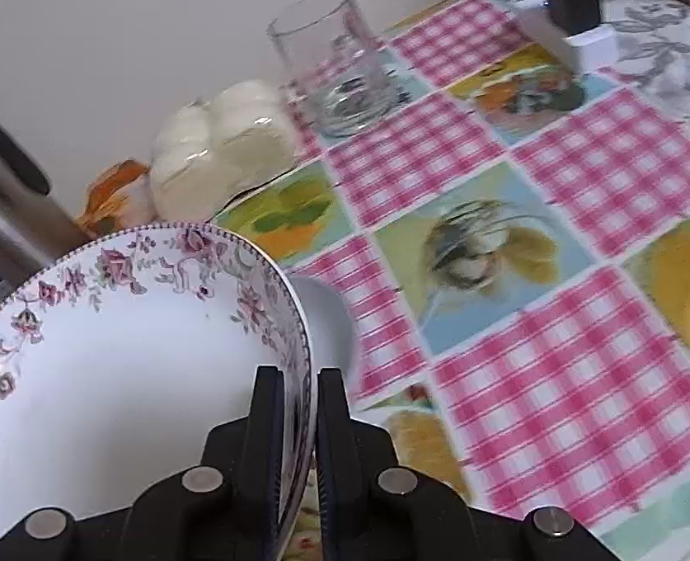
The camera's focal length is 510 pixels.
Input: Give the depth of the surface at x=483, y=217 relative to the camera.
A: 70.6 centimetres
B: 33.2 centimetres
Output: B
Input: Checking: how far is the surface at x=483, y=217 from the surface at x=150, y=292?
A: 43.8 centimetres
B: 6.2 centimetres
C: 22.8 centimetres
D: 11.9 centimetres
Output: C
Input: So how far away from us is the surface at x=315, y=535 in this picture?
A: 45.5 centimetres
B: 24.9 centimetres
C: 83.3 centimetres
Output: B
